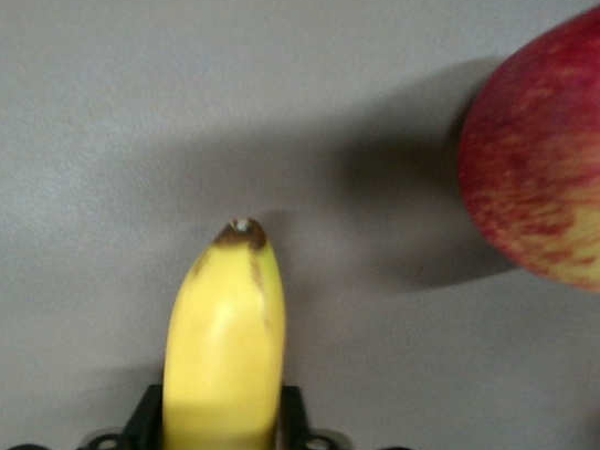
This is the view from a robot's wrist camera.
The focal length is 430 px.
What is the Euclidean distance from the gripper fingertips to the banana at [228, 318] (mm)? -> 57 millimetres.
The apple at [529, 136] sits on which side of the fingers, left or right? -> Pretty sure it's right.
